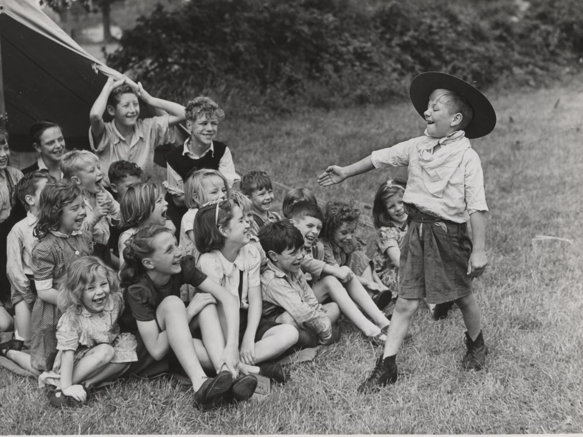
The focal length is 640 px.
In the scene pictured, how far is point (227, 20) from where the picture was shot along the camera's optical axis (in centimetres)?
1098

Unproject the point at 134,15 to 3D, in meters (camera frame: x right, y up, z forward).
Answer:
(-3.58, 4.60, 14.53)

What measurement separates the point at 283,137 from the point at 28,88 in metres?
4.43

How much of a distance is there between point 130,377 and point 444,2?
15.2 metres

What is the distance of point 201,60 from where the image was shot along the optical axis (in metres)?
10.4

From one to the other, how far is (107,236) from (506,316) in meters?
2.81

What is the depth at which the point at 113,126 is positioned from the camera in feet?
16.9

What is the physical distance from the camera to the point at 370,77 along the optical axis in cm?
1268

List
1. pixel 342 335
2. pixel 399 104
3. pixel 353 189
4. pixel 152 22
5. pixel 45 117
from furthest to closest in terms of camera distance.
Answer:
pixel 399 104, pixel 152 22, pixel 353 189, pixel 45 117, pixel 342 335

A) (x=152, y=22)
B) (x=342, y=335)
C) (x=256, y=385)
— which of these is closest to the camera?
(x=256, y=385)

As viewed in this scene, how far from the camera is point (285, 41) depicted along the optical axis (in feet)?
38.9

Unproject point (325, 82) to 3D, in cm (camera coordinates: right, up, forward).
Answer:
(65, 258, 1215)

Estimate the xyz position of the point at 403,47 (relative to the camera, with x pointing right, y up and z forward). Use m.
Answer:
(2.53, 3.85, 14.45)

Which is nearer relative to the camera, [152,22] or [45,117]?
[45,117]

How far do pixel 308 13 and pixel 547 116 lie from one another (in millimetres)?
4878

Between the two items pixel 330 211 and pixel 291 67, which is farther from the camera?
pixel 291 67

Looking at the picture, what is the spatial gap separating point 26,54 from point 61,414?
3160mm

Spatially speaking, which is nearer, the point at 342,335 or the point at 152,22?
the point at 342,335

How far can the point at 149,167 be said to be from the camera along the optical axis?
5.35m

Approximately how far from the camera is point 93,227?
4292 millimetres

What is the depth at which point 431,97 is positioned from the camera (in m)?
3.60

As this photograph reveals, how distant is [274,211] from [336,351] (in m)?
1.93

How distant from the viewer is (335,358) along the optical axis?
3992 mm
